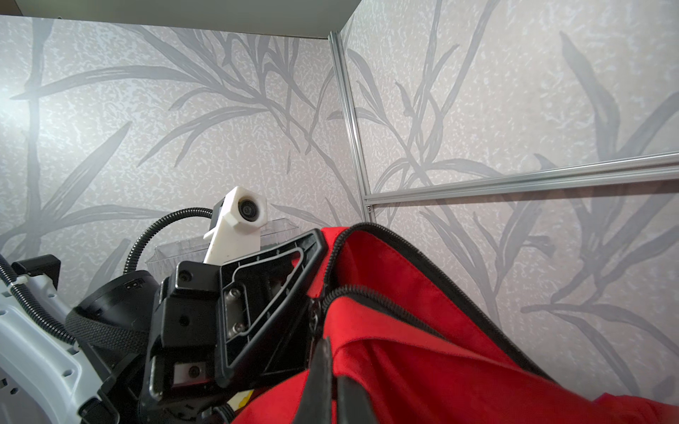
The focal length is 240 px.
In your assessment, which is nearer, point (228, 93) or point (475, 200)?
point (475, 200)

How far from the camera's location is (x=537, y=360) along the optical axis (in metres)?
0.493

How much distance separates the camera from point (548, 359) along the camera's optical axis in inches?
18.74

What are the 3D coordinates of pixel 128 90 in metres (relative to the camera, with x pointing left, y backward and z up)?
(0.511, -0.603, 0.293)

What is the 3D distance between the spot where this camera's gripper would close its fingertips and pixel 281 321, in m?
0.041

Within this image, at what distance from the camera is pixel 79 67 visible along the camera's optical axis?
22.20 inches

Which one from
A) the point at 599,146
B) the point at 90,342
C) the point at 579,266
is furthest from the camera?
the point at 579,266

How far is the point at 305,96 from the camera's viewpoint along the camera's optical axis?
0.805 metres

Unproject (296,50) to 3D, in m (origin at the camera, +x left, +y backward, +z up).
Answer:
(0.114, -0.793, 0.508)

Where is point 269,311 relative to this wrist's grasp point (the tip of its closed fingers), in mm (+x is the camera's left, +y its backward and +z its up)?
(32, -34, 2)

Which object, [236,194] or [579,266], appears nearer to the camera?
[236,194]

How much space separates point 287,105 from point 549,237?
0.741m

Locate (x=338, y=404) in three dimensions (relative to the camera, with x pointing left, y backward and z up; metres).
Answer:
(-0.002, -0.065, -0.048)

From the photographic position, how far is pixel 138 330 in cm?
17.9

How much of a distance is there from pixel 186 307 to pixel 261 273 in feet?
0.144

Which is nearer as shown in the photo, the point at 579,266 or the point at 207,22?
the point at 579,266

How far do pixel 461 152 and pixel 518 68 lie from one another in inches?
6.66

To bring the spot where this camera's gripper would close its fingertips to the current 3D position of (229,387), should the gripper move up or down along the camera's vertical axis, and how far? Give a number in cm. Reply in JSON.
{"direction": "down", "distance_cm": 3.6}

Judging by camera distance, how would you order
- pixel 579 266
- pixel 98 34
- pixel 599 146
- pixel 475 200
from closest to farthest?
pixel 599 146, pixel 579 266, pixel 475 200, pixel 98 34

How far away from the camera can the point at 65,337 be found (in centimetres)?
21.8

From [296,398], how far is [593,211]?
1.690ft

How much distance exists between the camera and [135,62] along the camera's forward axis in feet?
2.001

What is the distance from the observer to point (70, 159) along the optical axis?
0.556 metres

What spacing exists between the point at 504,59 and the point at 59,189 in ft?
3.189

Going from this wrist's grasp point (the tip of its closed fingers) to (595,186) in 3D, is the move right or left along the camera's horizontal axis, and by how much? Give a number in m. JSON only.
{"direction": "right", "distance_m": 0.412}

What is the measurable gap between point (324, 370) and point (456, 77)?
2.021ft

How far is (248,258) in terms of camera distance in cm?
15.3
